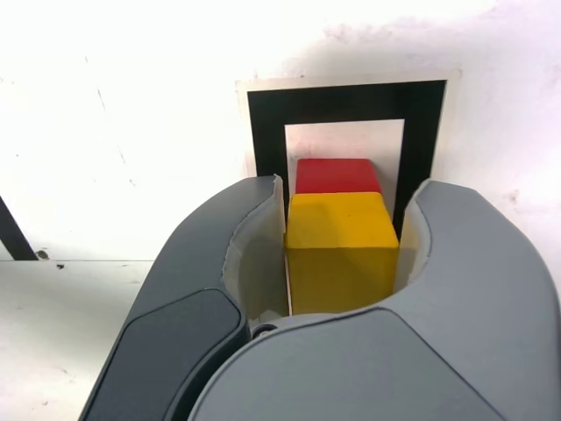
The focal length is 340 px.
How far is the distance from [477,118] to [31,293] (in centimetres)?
33.2

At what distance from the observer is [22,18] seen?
164mm

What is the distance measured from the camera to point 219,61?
0.549 feet

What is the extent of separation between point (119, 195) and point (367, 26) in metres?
0.168

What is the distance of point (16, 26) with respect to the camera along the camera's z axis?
16.6cm

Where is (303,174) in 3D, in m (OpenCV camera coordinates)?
(0.013, -0.018, 0.172)

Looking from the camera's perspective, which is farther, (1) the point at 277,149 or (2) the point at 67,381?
(2) the point at 67,381

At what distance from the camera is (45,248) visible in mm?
242

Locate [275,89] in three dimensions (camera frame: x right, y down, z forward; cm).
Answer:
(-0.1, -6.1, 17.2)

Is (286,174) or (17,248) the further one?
(17,248)

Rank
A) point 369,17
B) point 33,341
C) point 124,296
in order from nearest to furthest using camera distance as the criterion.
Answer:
point 369,17
point 124,296
point 33,341

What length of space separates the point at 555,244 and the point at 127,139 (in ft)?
0.862

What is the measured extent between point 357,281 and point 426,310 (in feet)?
0.206

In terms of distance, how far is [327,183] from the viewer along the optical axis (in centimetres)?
16.0

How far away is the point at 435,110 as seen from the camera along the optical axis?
0.172m

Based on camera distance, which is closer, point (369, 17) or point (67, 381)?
point (369, 17)

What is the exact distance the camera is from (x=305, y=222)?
0.132 m

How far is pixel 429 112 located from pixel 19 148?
0.763ft

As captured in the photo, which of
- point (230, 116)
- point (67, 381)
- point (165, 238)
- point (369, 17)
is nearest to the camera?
point (369, 17)

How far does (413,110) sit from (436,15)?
0.042 meters

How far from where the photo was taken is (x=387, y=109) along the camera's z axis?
0.173 meters

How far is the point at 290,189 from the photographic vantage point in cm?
20.2

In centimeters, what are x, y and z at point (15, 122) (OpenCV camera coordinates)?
(-14.9, -5.0, 19.2)
